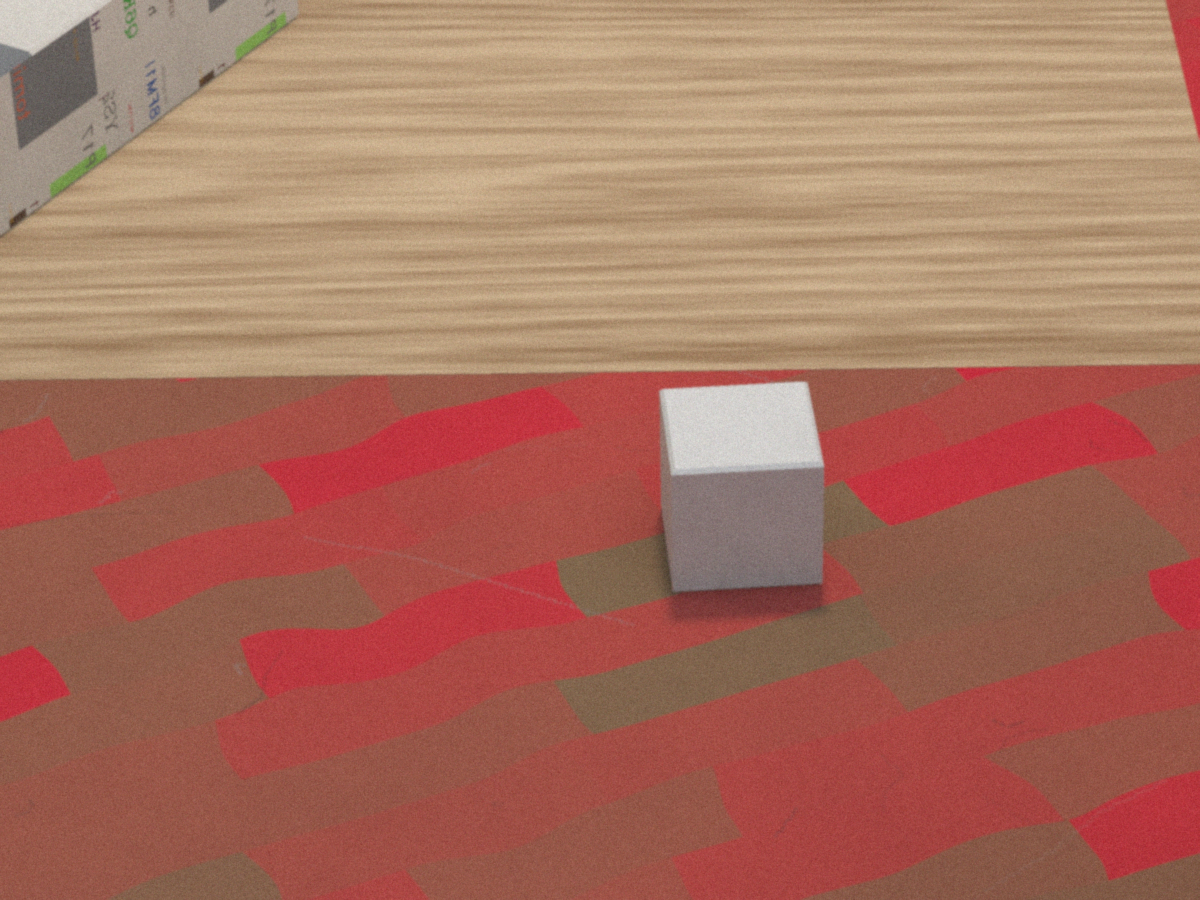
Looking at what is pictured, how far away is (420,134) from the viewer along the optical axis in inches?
34.16

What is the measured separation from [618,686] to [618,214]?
16.5 centimetres

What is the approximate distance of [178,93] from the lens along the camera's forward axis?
87.9 cm

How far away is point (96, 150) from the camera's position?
85.7 cm

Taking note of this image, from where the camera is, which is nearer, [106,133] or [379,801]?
[379,801]

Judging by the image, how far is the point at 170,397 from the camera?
2.567 feet

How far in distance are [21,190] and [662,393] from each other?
17.9 centimetres

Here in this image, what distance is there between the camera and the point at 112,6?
84.7 centimetres

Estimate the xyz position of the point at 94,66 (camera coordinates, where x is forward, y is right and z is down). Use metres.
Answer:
(0.847, -0.111, -0.084)

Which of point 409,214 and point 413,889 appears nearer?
point 413,889

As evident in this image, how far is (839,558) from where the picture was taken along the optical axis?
732 millimetres

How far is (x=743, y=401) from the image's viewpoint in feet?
2.383

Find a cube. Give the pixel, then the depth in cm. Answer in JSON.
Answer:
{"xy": [741, 486], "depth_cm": 71.1}

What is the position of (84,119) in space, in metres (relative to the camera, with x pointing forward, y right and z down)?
(0.849, -0.113, -0.073)

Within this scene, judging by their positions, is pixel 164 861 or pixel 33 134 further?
pixel 33 134

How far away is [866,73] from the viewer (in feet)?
2.909

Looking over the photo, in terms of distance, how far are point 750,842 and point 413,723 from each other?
0.069m
